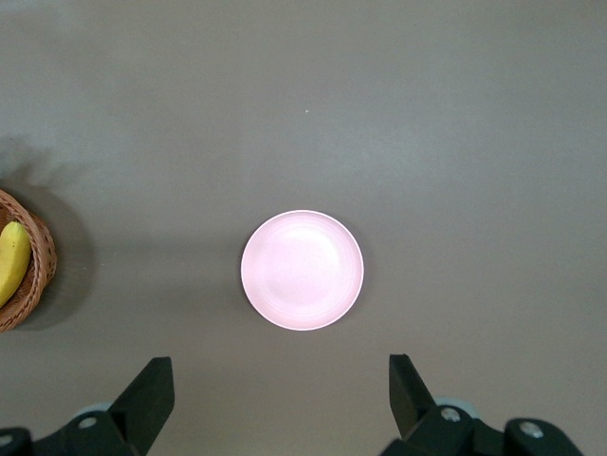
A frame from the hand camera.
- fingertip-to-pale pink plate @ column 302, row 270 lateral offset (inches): right 0.3
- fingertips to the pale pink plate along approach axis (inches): 17.3
